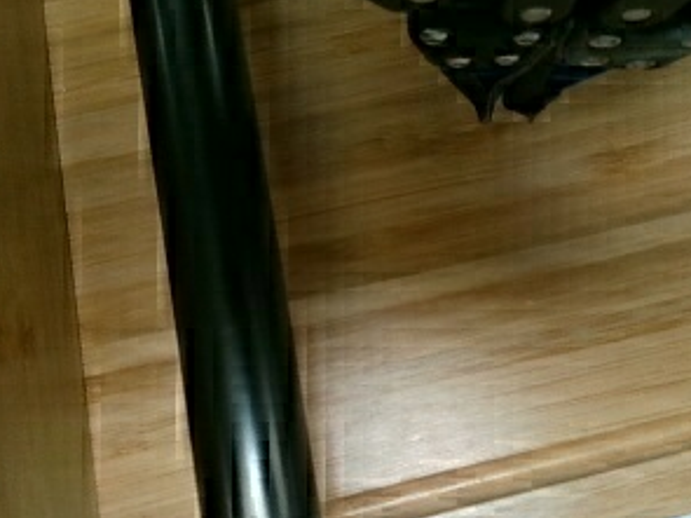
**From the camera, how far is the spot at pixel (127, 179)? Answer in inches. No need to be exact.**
approximately 8 inches

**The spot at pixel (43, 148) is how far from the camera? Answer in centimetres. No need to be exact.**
approximately 20 centimetres

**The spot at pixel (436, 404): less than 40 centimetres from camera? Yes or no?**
yes

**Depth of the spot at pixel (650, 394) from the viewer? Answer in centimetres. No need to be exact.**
approximately 19 centimetres

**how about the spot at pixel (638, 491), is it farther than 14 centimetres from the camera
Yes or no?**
yes

